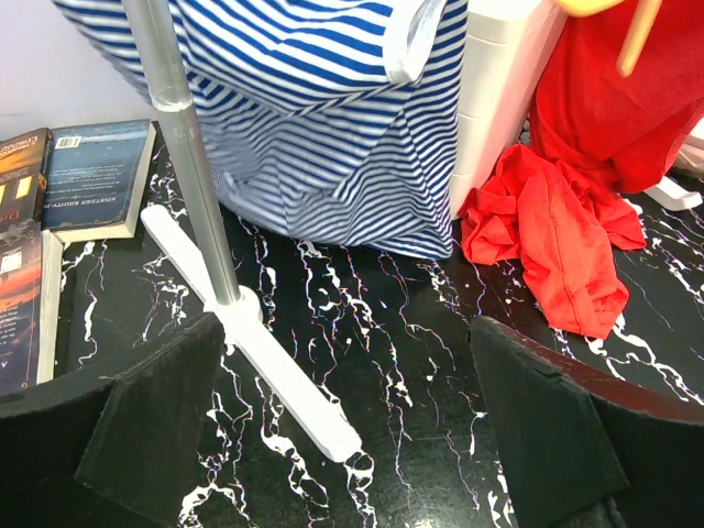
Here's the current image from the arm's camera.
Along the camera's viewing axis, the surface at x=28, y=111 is 59.1 cm out.
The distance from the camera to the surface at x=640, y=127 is 41.9 cm.
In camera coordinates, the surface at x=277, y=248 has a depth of 52.0 cm.
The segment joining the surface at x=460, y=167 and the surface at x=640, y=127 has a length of 17.9 cm.
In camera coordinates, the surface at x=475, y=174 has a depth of 50.6 cm.
